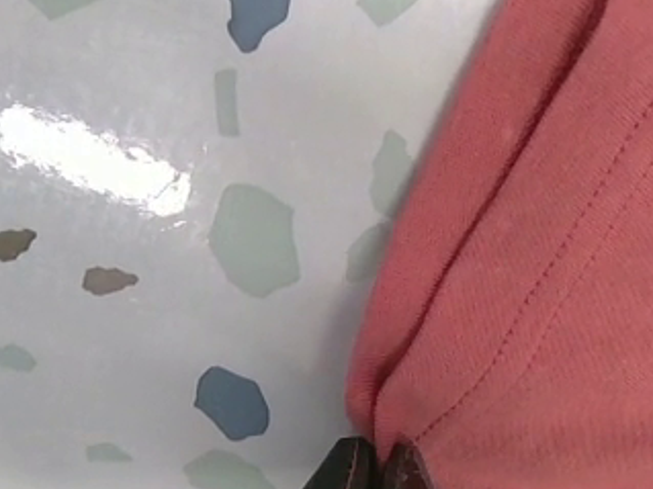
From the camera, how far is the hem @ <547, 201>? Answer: 13.2 centimetres or so.
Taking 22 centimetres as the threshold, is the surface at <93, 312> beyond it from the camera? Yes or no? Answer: no
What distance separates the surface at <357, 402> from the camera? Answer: The camera is 14.3 centimetres from the surface at <357, 402>.
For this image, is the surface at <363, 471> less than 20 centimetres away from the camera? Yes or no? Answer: yes
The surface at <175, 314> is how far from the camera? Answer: It's 14.2 centimetres away.
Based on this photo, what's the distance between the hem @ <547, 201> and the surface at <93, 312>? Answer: Just about 8.0 centimetres.
